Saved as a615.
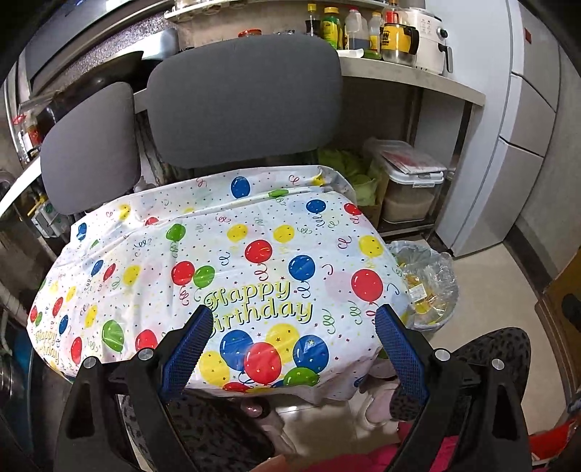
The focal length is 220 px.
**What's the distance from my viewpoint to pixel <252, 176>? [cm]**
approx. 47 centimeters

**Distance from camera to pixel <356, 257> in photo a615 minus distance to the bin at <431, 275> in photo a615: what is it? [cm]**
approx. -22 centimeters

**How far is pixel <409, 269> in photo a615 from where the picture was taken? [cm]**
approx. 59 centimeters

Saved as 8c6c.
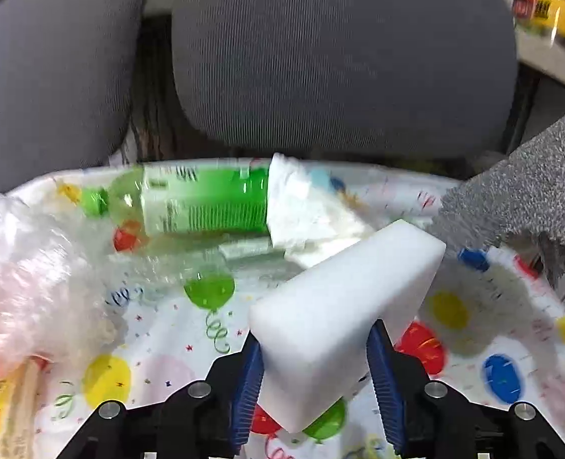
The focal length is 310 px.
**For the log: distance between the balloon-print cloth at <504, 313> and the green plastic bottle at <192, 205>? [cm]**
approx. 29 centimeters

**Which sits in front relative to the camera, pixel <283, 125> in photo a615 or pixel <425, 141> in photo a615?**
pixel <283, 125> in photo a615

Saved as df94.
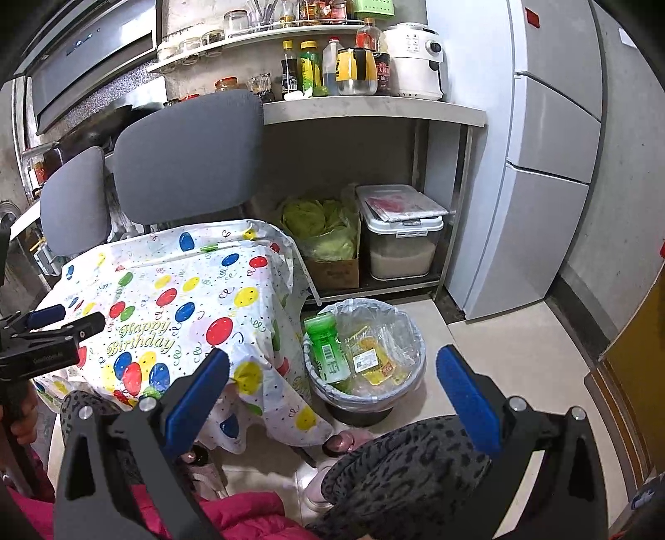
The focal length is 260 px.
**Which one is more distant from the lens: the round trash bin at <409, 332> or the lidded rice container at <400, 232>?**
the lidded rice container

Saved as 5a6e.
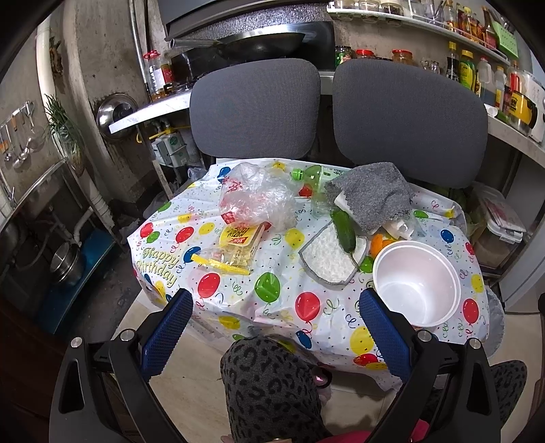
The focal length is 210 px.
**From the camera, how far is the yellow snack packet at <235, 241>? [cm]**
approx. 37 centimeters

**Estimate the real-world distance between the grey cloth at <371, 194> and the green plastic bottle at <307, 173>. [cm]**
approx. 16 centimeters

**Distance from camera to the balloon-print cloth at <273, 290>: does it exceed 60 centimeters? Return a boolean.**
false

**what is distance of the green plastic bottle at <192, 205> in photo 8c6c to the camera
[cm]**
approx. 26 centimeters

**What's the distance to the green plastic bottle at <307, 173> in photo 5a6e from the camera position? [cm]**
approx. 46 centimeters

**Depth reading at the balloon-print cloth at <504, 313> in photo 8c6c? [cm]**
approx. 22 centimeters

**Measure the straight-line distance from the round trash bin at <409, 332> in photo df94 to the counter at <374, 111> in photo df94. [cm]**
approx. 53 centimeters

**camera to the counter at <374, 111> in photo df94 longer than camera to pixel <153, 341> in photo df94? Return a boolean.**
true

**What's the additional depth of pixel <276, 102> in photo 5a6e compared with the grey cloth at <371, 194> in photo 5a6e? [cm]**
approx. 6 centimeters

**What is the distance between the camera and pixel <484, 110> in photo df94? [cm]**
approx. 52 centimeters

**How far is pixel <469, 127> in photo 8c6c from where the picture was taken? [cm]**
approx. 30 centimeters

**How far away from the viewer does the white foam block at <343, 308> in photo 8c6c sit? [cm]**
approx. 10 centimeters

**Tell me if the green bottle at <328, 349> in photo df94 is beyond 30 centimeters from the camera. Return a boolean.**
true

